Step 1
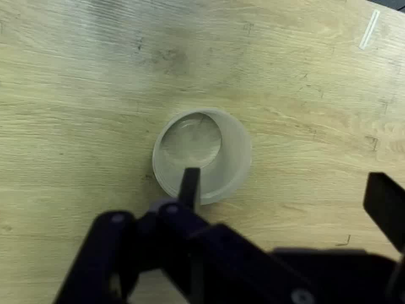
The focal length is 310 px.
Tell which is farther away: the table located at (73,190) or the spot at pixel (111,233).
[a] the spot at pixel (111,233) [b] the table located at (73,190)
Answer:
[b]
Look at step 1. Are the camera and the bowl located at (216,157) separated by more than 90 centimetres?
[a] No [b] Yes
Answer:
[a]
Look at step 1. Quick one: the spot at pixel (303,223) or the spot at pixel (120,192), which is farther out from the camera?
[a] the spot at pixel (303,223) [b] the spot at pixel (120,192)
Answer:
[a]
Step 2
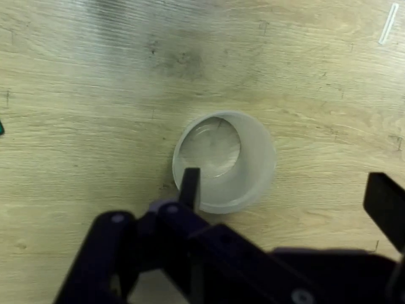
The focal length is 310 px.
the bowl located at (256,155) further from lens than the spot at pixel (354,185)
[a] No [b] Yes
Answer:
[a]
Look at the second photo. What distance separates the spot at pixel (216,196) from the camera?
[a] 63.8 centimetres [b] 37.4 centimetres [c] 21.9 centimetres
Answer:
[b]
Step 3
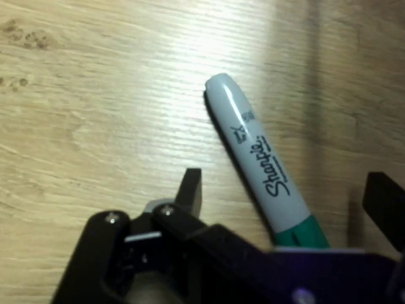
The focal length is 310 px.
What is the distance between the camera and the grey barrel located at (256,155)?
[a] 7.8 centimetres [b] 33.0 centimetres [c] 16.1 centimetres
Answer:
[c]
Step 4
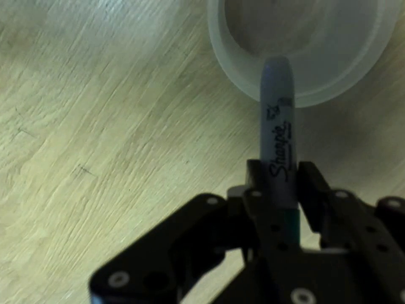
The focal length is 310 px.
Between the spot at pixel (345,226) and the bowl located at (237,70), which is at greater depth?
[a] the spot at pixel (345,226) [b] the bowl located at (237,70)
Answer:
[b]
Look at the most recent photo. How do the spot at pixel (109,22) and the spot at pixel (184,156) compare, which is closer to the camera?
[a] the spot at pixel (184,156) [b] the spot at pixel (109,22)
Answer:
[b]
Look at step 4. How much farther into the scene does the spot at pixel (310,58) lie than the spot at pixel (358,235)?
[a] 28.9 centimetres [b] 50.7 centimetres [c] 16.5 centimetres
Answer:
[c]
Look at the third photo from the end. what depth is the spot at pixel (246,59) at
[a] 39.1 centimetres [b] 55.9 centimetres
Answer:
[a]
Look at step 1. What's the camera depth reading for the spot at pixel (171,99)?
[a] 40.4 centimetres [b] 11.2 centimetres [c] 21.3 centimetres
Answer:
[a]
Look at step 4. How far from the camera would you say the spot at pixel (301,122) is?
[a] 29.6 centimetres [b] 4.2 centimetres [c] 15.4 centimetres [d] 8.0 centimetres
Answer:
[a]
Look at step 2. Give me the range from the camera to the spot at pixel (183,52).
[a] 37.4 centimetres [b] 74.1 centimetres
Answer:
[a]
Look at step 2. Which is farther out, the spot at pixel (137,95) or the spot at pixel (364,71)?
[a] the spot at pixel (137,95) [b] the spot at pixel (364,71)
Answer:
[b]
